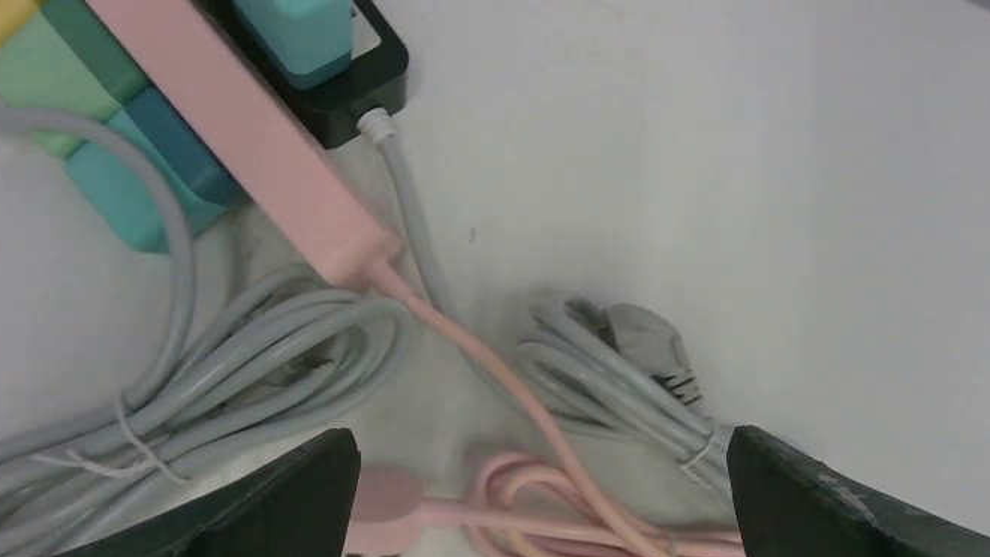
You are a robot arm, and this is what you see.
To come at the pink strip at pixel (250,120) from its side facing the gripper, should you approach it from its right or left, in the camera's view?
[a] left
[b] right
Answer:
b
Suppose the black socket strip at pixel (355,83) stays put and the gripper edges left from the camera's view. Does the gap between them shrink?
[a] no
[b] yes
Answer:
b
